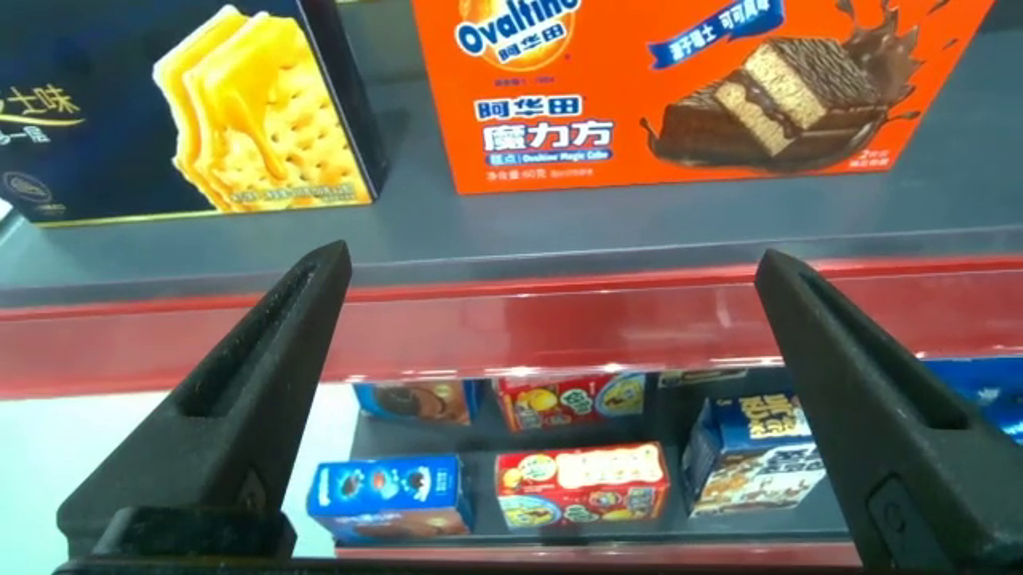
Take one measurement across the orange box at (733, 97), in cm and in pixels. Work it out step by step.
Physical span ~ 20.8 cm
Edge pixels: (433, 97), (935, 97)
Apparent span = 935 - 433 = 502 px
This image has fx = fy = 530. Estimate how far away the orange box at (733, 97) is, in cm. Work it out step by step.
Depth = focal length * physical span / apparent span = 530 * 20.8 / 502 = 22.0 cm
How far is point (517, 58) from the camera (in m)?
0.21
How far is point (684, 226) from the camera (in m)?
0.23
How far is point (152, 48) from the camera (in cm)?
20.5
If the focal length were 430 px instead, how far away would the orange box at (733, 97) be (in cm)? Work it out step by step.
Depth = focal length * physical span / apparent span = 430 * 20.8 / 502 = 17.8 cm
